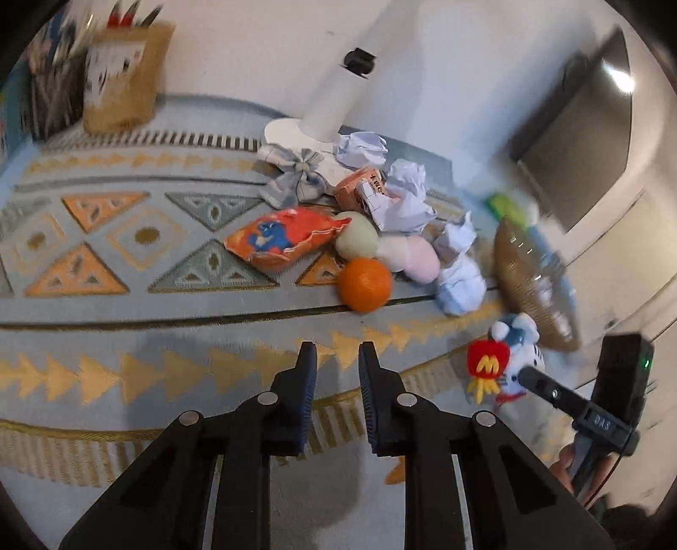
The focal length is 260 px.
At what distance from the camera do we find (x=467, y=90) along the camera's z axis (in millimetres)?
330

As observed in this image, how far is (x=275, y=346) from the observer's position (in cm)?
14.7

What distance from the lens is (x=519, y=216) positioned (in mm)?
594

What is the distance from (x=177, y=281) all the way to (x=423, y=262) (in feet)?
0.65

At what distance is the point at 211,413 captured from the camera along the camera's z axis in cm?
10.8

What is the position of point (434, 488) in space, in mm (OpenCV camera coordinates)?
(21, 45, 41)

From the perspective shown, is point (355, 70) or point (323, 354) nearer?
point (323, 354)

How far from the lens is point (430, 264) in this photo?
0.761 ft

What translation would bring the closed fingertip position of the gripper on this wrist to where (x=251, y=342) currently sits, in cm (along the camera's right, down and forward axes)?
(-4.8, -0.1, 1.1)

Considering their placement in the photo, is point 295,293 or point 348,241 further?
point 348,241

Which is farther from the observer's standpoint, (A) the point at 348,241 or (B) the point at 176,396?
(A) the point at 348,241

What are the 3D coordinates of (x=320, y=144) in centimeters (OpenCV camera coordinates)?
(-1.9, -16.8, 28.6)

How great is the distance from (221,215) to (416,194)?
23.0 centimetres

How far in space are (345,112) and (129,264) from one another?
0.919 ft

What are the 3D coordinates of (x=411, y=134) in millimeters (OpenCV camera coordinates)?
(137, -270, 407)

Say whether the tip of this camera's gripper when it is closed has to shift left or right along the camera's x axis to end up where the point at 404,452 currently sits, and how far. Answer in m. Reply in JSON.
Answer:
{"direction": "right", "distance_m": 0.020}

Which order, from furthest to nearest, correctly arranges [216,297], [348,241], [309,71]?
[309,71] → [348,241] → [216,297]

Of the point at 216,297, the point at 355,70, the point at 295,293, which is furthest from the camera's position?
the point at 355,70

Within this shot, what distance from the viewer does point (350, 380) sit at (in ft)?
0.52

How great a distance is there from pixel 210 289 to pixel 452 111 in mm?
489

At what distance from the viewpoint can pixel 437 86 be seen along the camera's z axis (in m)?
0.32

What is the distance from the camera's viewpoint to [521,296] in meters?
0.28

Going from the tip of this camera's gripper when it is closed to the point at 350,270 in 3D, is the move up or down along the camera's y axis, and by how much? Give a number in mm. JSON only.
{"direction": "up", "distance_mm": 43}

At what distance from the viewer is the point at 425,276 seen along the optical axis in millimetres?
230

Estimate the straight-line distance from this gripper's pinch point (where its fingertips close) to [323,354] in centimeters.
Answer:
3.2

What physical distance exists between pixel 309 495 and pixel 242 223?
18.6 cm

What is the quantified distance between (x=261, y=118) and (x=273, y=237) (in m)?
0.25
